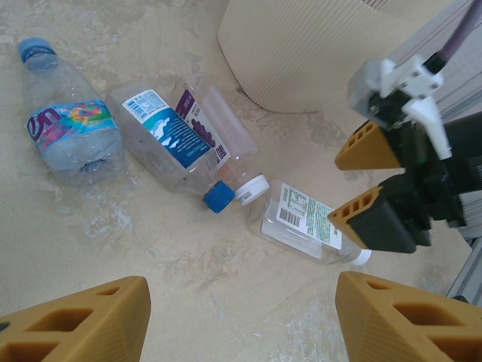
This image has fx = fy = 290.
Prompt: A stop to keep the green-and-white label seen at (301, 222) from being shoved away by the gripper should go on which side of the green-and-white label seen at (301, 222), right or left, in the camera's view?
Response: Right.

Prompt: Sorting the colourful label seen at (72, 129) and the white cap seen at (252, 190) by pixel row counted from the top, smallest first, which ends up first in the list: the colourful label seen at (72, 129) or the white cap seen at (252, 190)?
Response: The colourful label.

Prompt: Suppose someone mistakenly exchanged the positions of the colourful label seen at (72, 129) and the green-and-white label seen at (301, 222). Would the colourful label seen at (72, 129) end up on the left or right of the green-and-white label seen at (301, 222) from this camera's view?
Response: Right.

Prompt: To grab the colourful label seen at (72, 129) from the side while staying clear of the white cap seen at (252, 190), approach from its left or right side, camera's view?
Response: Left.

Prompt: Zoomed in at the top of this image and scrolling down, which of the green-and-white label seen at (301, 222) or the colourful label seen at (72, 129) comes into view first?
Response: The colourful label.

